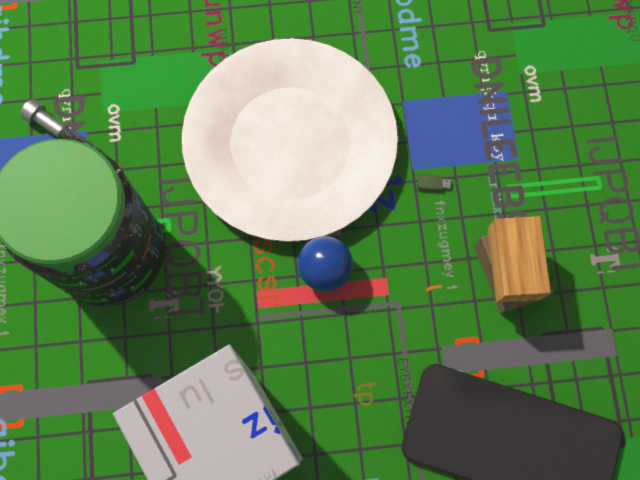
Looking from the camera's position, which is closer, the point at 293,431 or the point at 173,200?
the point at 293,431

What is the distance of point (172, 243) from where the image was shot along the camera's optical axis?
65.3cm

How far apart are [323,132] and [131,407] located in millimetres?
323

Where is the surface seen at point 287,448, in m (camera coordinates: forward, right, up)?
(0.417, -0.017, -0.107)

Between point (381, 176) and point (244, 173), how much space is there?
0.366 feet

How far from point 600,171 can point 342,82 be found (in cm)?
22.5

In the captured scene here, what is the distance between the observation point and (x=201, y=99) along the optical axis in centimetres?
66.6

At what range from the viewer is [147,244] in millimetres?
584

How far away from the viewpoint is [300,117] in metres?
0.676

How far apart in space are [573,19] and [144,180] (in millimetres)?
392

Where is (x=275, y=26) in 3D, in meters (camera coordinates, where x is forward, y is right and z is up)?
(0.701, -0.038, 0.184)

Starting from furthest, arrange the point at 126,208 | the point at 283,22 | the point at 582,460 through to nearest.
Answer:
the point at 283,22 > the point at 582,460 > the point at 126,208

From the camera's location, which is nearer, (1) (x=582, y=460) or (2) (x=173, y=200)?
(1) (x=582, y=460)

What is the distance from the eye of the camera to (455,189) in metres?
0.667

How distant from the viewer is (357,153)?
666 mm

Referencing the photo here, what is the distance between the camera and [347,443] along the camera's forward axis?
61.6 cm

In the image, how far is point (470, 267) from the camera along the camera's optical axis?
0.651 meters
